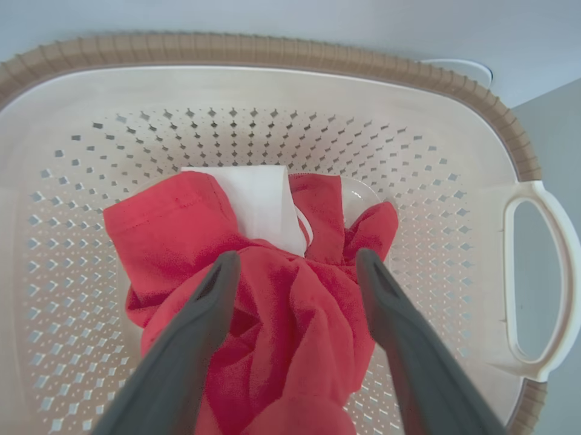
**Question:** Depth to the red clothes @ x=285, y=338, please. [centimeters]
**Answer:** 11.8 cm

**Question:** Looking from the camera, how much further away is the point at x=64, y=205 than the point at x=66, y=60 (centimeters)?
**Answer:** 4.0 cm

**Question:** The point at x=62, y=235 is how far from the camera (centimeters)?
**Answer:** 17.7 cm

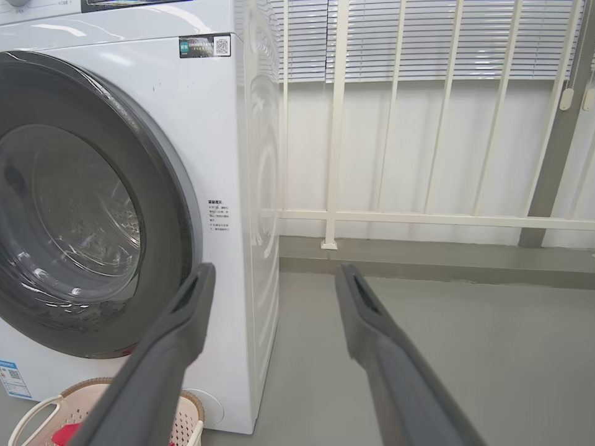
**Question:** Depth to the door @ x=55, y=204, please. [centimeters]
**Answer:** 49.8 cm

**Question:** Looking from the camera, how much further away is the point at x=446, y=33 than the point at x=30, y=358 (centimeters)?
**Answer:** 71.2 cm

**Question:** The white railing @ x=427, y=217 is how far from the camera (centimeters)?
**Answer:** 135.6 cm

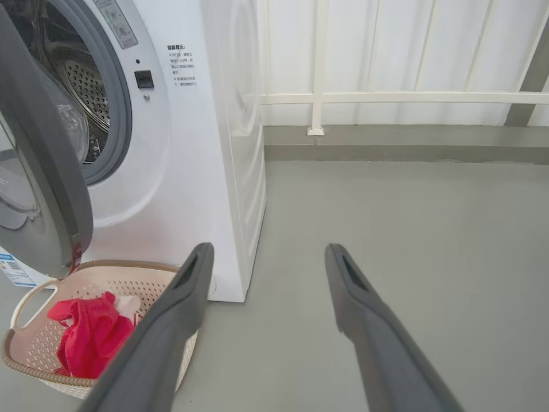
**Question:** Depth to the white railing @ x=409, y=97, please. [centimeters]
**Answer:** 121.8 cm

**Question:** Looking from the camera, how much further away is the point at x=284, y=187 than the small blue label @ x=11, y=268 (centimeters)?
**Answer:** 48.5 cm

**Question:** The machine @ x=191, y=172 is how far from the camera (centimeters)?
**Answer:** 42.6 cm

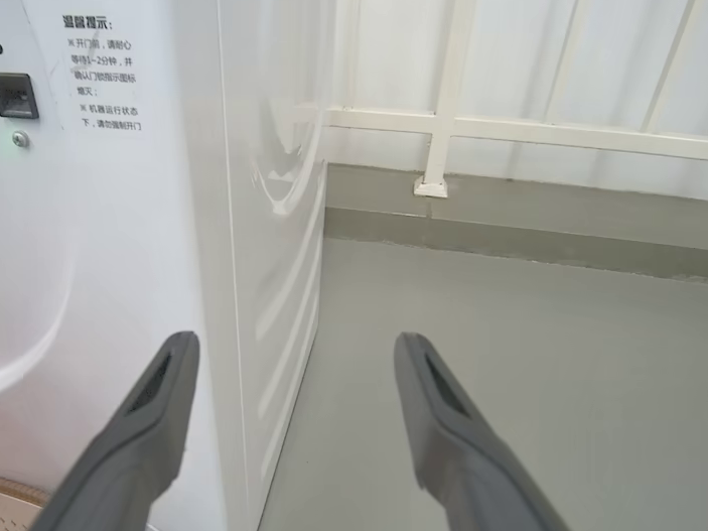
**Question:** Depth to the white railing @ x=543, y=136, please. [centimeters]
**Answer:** 112.3 cm

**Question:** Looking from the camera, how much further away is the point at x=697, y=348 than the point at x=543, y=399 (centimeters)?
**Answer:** 14.9 cm

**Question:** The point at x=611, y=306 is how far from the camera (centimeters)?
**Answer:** 99.4 cm

